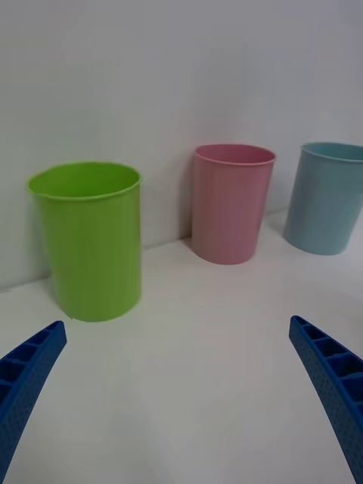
Between the lime green bin located at (94, 242) and the pink bin located at (228, 208), the lens is nearest to the lime green bin.
The actual length of the lime green bin located at (94, 242) is close to 0.26 m.
The physical width of the pink bin located at (228, 208) comes out to 0.15 m.
The real-world width of the lime green bin located at (94, 242) is close to 0.14 m.
From the viewpoint of this photo, the light blue bin located at (326, 200) is 0.62 m away.
